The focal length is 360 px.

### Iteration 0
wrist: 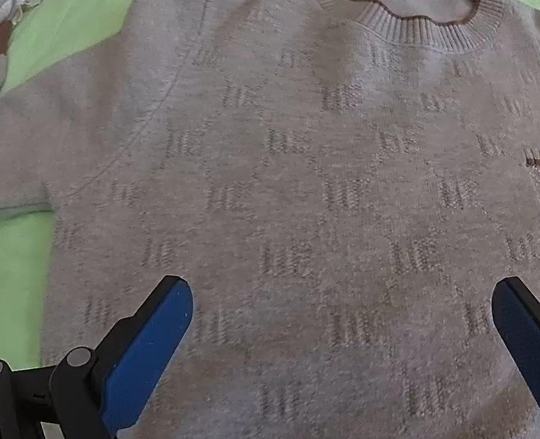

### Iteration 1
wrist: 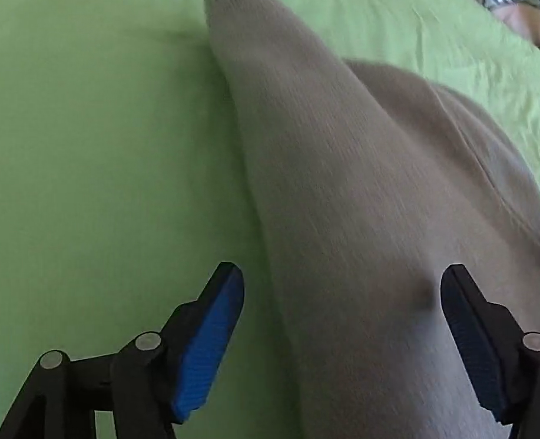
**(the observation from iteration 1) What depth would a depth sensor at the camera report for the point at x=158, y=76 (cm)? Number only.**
19.1

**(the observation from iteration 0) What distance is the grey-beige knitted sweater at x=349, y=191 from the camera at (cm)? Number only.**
19.4

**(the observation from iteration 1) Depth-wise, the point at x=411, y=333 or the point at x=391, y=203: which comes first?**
point at x=411, y=333

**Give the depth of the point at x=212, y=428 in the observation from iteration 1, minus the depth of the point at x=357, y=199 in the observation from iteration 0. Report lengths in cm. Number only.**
-5.8

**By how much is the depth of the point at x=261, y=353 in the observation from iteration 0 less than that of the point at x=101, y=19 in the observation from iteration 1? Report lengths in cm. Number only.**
2.8

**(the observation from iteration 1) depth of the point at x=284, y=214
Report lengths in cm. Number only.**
14.5

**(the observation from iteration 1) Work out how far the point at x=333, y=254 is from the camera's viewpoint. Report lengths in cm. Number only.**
13.2

